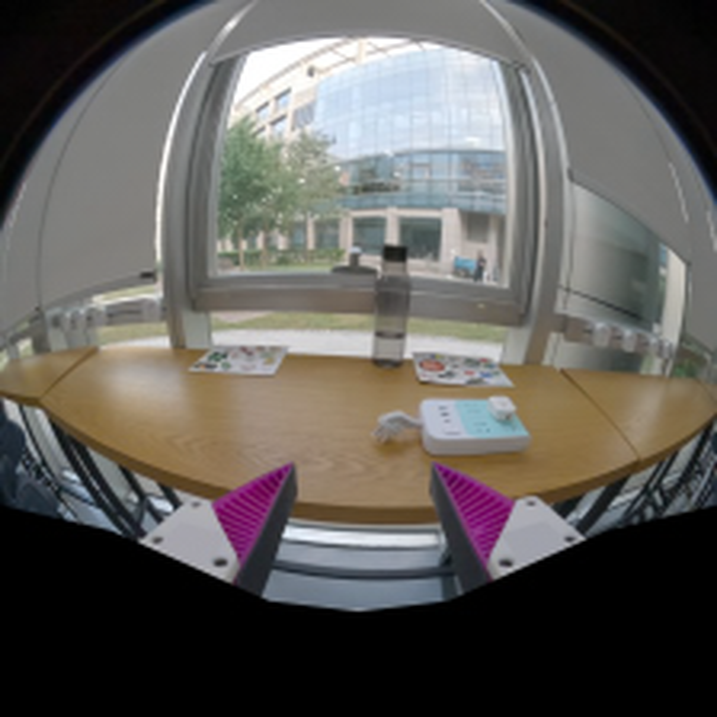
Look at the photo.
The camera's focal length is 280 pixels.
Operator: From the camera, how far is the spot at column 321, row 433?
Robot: I'd estimate 388 millimetres.
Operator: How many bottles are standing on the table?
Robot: One
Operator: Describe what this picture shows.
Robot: A gripper with two magenta-ridged fingers faces a wooden table holding a bottle, a white and teal power strip and two sheets covered in colorful pictures, with a glass-fronted building and a tree visible through the window.
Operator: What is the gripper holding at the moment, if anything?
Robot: Nothing
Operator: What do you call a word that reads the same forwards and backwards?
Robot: A palindrome
